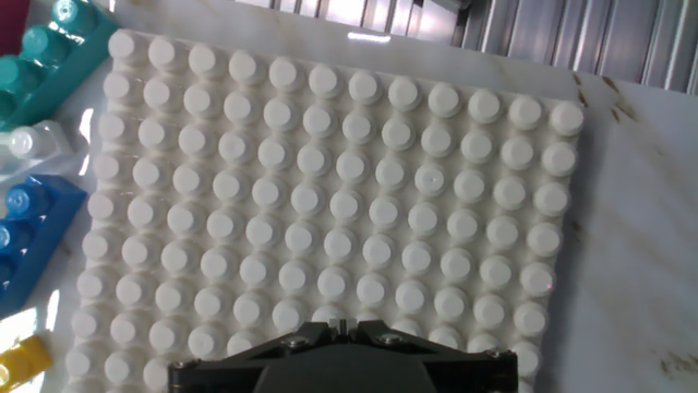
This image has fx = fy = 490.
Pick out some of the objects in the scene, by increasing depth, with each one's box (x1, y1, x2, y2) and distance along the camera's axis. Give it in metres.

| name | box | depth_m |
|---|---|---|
| blue toy building block | [0, 0, 118, 131] | 0.381 |
| blue toy building block | [0, 175, 86, 319] | 0.388 |
| white toy building block | [0, 120, 73, 183] | 0.393 |
| white building block baseplate | [67, 31, 583, 393] | 0.398 |
| yellow toy building block | [0, 335, 52, 393] | 0.422 |

